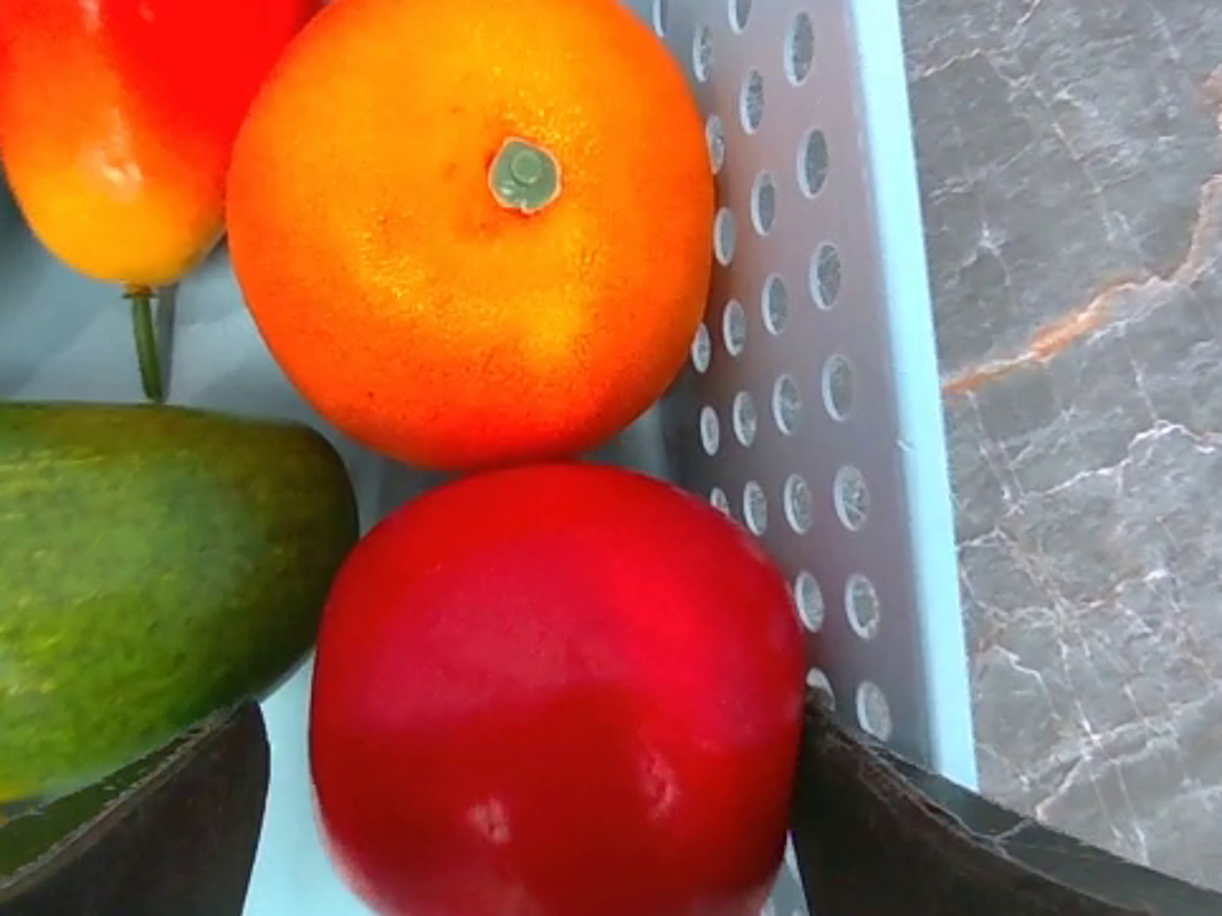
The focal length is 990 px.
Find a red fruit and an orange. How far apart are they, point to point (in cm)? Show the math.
Red fruit: at (560, 717), depth ≈ 12.0 cm
Orange: at (471, 211), depth ≈ 13.3 cm
Difference across the image ≈ 6.8 cm
Depth difference = 13.3 − 12.0 = 1.3 cm
Distance = √(difference across the image² + depth difference²) = √(6.8² + 1.3²) = 6.9 cm
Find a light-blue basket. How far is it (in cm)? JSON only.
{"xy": [838, 375], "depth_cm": 13.5}
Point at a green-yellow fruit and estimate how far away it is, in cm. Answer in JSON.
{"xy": [3, 603], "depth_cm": 12.9}
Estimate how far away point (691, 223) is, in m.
0.146
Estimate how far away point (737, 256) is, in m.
0.157
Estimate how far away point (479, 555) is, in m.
0.128
